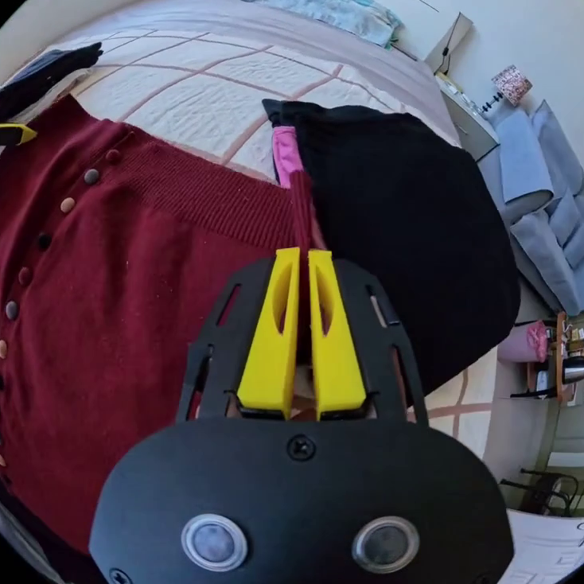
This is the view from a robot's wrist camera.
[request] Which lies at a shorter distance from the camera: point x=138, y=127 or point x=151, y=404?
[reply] Point x=151, y=404.
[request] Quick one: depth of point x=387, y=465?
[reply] 41 mm.
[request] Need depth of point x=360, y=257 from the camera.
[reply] 177 mm.
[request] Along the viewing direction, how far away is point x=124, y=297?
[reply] 147 mm.
